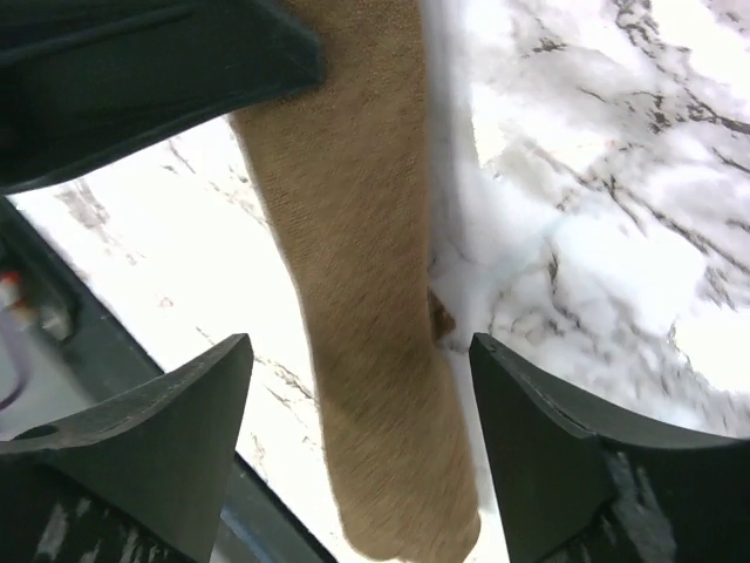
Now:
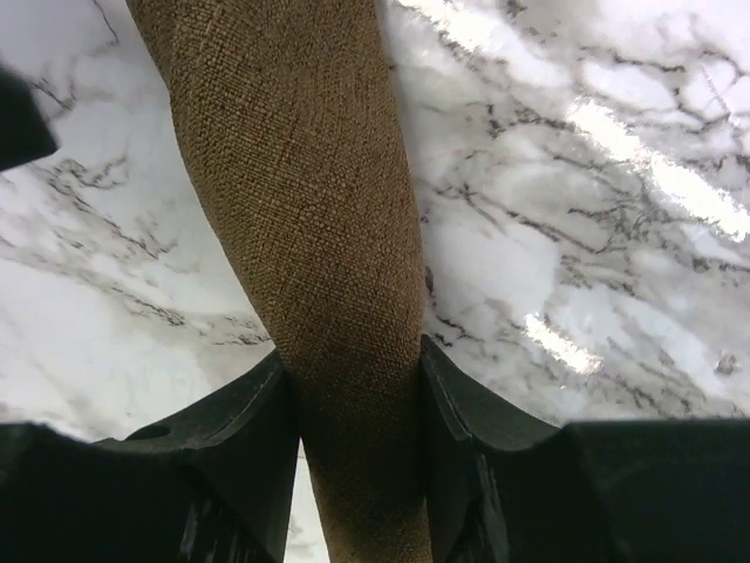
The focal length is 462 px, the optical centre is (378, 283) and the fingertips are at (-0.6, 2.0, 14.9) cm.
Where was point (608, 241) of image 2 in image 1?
out of view
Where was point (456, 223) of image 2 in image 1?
[594, 215]
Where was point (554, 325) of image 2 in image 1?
[678, 337]
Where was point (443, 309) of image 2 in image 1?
[562, 297]
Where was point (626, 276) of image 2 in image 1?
out of view
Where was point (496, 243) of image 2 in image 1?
[633, 242]
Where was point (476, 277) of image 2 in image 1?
[603, 272]
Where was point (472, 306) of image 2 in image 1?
[593, 300]
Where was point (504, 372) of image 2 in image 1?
[614, 373]
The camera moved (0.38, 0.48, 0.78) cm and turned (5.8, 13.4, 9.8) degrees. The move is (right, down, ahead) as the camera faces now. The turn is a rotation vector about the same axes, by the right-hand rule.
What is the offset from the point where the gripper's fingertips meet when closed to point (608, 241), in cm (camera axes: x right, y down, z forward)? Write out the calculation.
Match in image 1: out of view, so can't triangulate
Depth by eye ≈ 13.0 cm
Right of the camera = (x − centre x) × depth ÷ focal length = (608 − 378) × 13.0 ÷ 462 = 6.5 cm
Down from the camera = (y − centre y) × depth ÷ focal length = (241 − 283) × 13.0 ÷ 462 = -1.2 cm
Offset = (right, down, depth) − fingertips = (6.5, -1.2, 13.0) − (-0.6, 2.0, 14.9) = (7.1, -3.2, -1.9) cm
Between the fingers? no
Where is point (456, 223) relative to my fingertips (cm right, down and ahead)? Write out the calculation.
Match in image 1: (594, 215)
Lens distortion: small
Corrected for the turn = (594, 215) rotated by (-5.8, -13.4, -9.8) degrees = (463, 241)
Disparity in y = 241 − 223 = 18 px
Pixels from centre = 241 − 283 = -42 px
Depth = (focal length × move down − pixels from centre × move ahead) ÷ disparity = (462 × 0.48 − (-42) × 0.78) ÷ 18 = (221.76 − (-32.76)) ÷ 18 = 254.52 ÷ 18 = 14.1 cm
Right of the camera = (x − centre x) × depth ÷ focal length = (456 − 378) × 14.1 ÷ 462 = 2.4 cm
Down from the camera = (y − centre y) × depth ÷ focal length = (223 − 283) × 14.1 ÷ 462 = -1.8 cm
Offset = (right, down, depth) − fingertips = (2.4, -1.8, 14.1) − (-0.6, 2.0, 14.9) = (3.0, -3.8, -0.8) cm
Between the fingers? no
